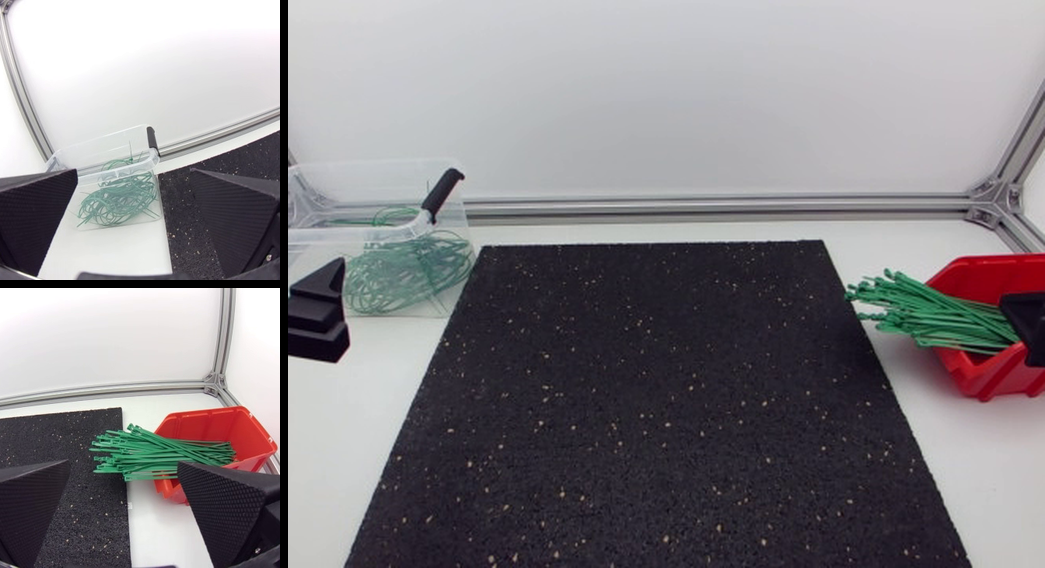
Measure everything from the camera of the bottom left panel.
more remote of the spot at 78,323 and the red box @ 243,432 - The spot at 78,323.
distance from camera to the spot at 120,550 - 25 cm.
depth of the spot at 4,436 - 44 cm.
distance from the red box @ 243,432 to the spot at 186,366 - 35 cm.
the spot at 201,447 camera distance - 38 cm.
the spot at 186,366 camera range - 61 cm.
